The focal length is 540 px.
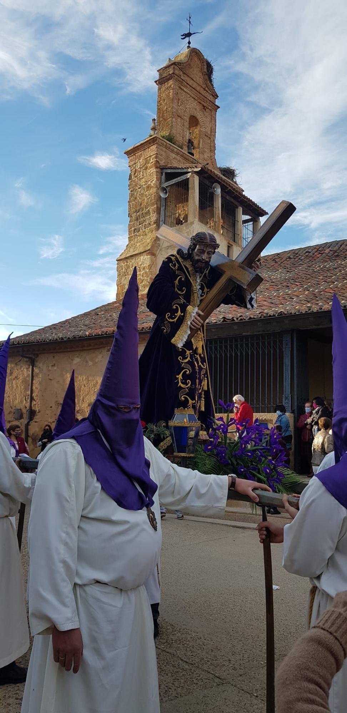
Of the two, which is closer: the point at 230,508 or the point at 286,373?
the point at 230,508

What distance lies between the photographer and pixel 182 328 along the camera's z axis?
441 cm

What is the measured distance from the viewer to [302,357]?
505 inches

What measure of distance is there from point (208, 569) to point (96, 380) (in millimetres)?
10604

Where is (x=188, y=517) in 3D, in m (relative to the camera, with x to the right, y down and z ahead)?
(0.22, 2.40, 8.03)

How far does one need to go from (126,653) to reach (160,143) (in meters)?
20.4

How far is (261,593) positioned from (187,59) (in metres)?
23.4

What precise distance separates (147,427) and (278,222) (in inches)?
82.1

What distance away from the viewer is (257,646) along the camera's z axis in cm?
350

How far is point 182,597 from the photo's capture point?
14.6 feet

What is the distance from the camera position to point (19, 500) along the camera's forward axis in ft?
10.3

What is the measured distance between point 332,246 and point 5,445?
50.8 ft

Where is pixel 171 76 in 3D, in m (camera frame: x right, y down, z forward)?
(-0.07, -11.37, 21.81)

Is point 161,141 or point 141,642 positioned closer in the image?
point 141,642

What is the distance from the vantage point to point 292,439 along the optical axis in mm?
11602

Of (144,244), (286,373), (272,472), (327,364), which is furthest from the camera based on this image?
(144,244)

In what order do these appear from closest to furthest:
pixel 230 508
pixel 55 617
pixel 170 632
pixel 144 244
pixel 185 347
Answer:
pixel 55 617 < pixel 170 632 < pixel 185 347 < pixel 230 508 < pixel 144 244

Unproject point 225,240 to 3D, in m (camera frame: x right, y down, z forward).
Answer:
(1.95, -4.38, 20.36)

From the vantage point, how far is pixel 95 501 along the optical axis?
6.90ft

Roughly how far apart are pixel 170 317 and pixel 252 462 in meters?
1.74

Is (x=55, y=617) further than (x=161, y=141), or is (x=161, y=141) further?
(x=161, y=141)

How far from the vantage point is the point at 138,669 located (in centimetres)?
214

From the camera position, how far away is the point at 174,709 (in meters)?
2.73
